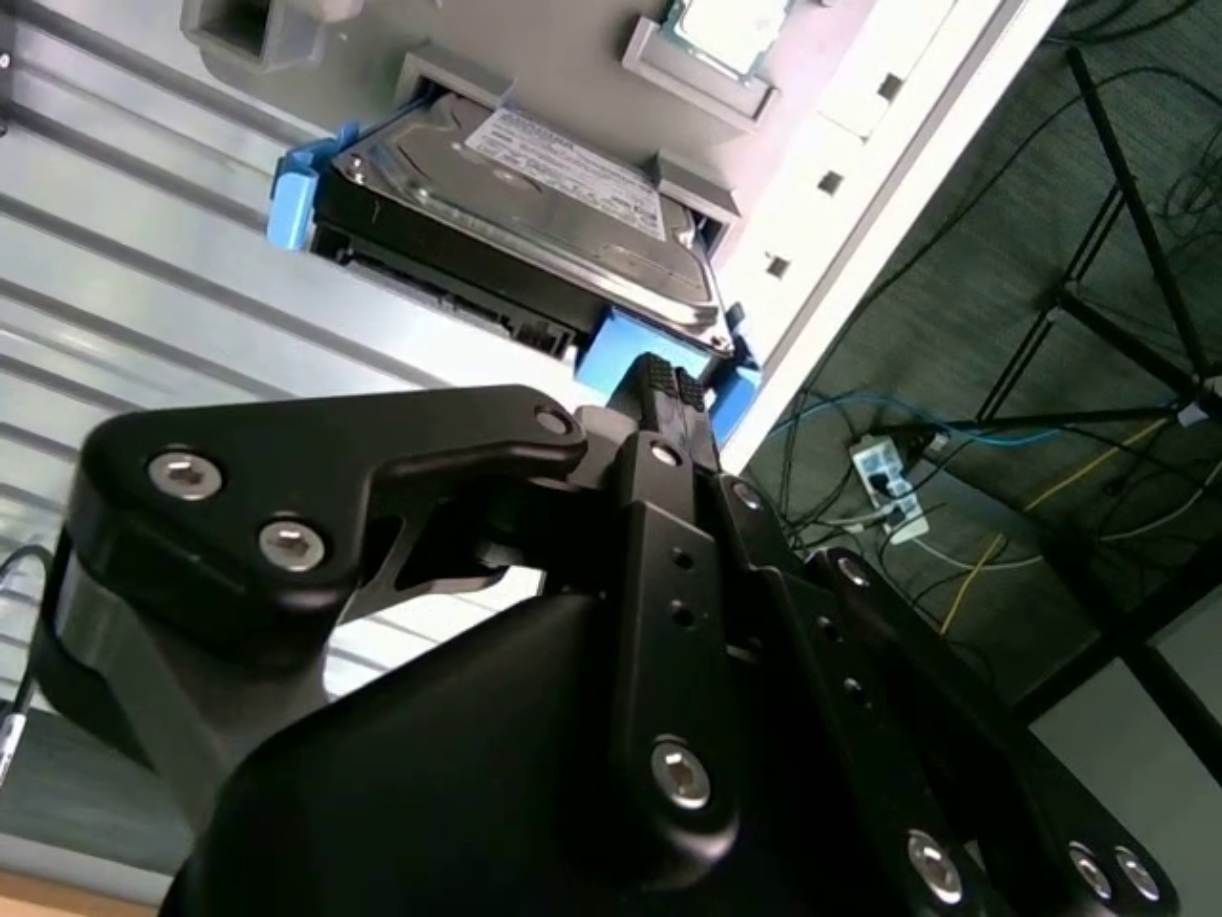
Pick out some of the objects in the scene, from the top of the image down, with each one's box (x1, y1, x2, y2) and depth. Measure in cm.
- black metal stand: [886, 48, 1222, 432]; 97.1 cm
- silver hard drive: [338, 94, 731, 355]; 19.5 cm
- black metal stand: [913, 458, 1222, 785]; 117.9 cm

